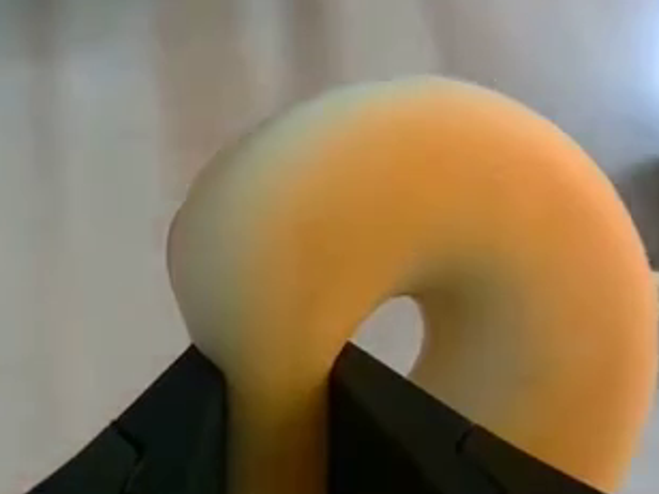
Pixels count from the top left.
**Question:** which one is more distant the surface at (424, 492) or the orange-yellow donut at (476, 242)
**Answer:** the orange-yellow donut at (476, 242)

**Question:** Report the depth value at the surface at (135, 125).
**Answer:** about 292 mm

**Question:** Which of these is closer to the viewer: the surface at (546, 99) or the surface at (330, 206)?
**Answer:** the surface at (330, 206)

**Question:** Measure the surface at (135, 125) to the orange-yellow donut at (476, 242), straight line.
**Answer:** about 223 mm

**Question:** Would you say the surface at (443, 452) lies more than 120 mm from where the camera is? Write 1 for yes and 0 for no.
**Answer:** 0

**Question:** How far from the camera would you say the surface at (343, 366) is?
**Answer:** about 94 mm

